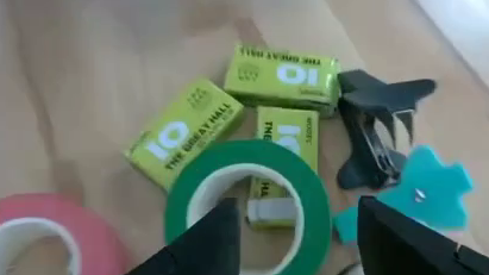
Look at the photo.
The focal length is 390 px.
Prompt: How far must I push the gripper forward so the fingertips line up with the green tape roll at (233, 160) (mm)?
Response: 44 mm

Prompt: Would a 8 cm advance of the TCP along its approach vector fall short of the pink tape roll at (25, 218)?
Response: no

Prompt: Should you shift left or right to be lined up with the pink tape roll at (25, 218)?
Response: left

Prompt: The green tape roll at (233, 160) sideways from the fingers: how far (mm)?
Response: 25 mm left

